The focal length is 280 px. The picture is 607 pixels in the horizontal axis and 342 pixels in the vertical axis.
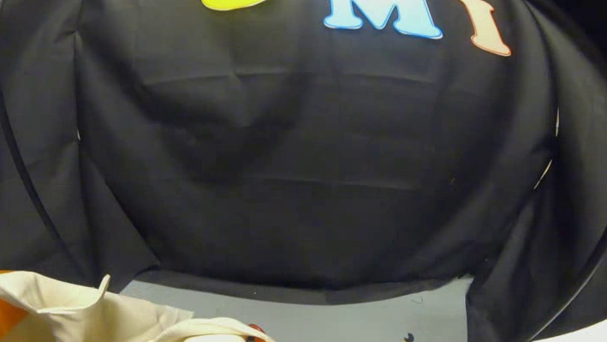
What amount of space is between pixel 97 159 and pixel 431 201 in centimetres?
113.4

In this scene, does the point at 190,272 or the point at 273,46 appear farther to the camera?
the point at 190,272

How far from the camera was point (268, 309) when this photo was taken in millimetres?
859

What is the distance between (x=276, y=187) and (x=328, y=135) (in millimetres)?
228

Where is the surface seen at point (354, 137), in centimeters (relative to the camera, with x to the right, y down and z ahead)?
(13.8, -10.5, 73.4)

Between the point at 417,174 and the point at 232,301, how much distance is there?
0.814 m

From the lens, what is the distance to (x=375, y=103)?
2.287 ft

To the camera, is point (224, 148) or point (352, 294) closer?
point (224, 148)

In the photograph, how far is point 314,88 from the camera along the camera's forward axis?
0.692m

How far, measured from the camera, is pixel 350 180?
783mm

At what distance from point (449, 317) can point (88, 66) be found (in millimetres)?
1618

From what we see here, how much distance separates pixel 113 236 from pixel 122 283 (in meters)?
0.266

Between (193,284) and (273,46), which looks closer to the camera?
(273,46)

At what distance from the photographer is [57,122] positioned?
0.616 metres

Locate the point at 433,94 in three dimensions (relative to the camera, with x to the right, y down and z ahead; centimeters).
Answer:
(36.5, -25.3, 67.7)

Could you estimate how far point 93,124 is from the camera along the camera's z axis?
2.370 ft

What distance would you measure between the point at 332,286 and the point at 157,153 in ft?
2.728

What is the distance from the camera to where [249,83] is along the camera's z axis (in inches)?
27.09

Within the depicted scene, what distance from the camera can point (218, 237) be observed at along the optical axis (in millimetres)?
879

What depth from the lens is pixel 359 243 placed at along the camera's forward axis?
0.874 metres

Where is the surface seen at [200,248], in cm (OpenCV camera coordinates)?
(-36.9, 31.1, 90.3)
